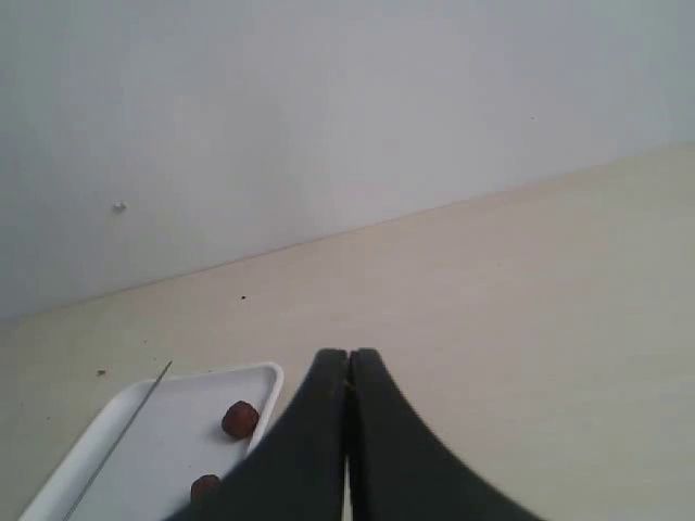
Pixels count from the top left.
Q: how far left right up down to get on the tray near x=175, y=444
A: Left 13.7 centimetres; down 24.3 centimetres.
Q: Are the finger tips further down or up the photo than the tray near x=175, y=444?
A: Up.
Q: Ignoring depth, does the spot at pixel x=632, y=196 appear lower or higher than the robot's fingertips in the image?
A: Higher.
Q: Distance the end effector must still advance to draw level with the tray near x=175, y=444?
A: 25.9 centimetres.
